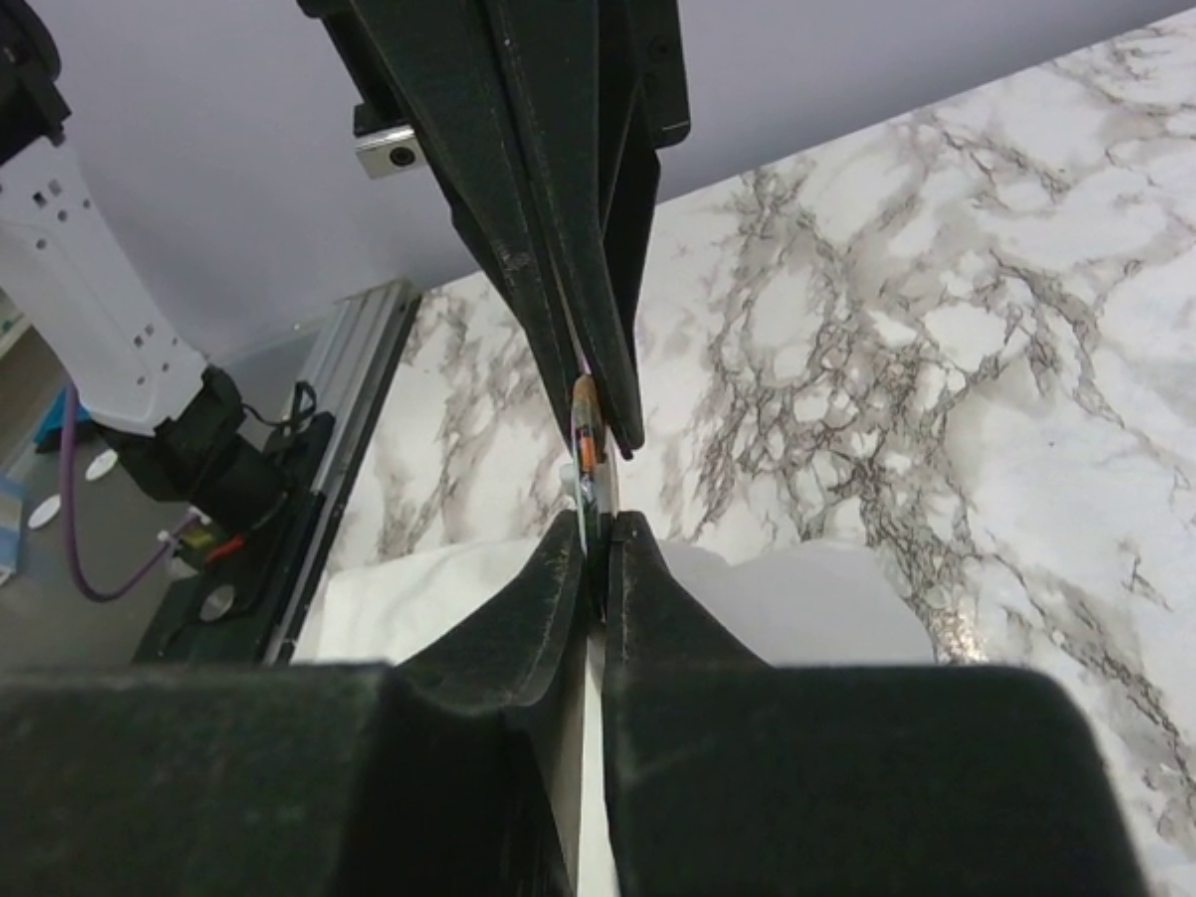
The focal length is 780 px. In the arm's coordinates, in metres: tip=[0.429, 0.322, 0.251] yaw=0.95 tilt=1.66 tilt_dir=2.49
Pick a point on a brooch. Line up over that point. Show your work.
Brooch: pixel (586, 440)
Where the gripper would land: (847, 866)
Error right in the picture ≈ 0.005 m (measured in the arm's xy plane; from this camera angle, the point appears left of the landing spot)
Error up in the picture ≈ 0.003 m
Picture right, in the arm's axes = (cos(yaw), sin(yaw)) = (cos(0.95), sin(0.95)) = (0.582, 0.813)
Picture up, in the arm's axes = (-sin(yaw), cos(yaw)) = (-0.813, 0.582)
Move = error right × picture right + error up × picture up = 0.005 × (0.582, 0.813) + 0.003 × (-0.813, 0.582) = (0.000, 0.006) m
Goal = tip + move = (0.429, 0.322) + (0.000, 0.006) = (0.429, 0.328) m
Length of the move = √(0.000² + 0.006²) = 0.006 m
Lined up before moving (within 0.02 m)? 0.006 < 0.02, so yes
